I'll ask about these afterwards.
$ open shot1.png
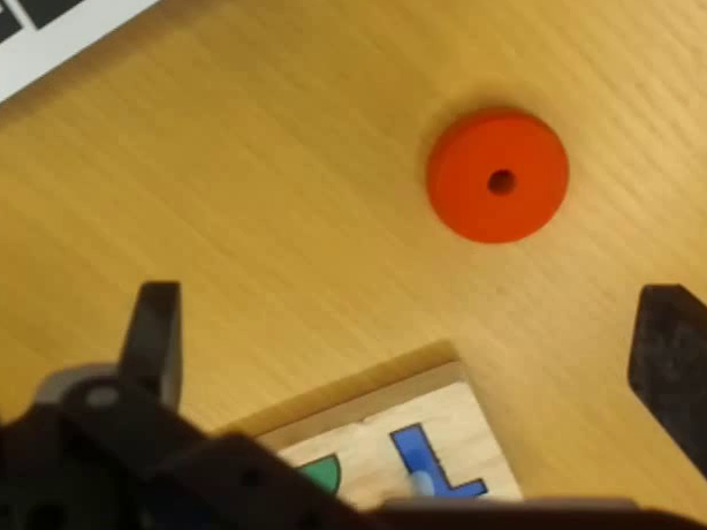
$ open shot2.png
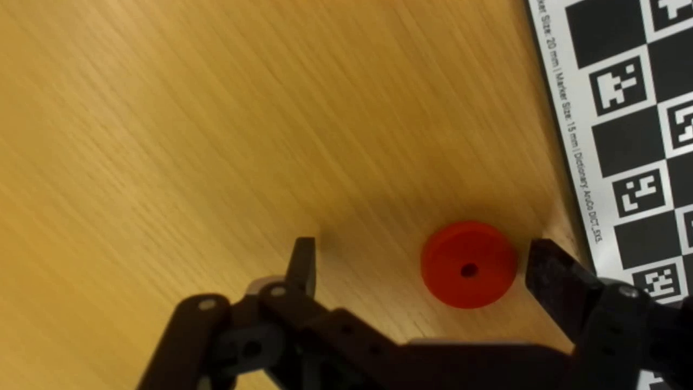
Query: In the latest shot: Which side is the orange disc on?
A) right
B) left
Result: A
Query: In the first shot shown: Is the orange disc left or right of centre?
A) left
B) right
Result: B
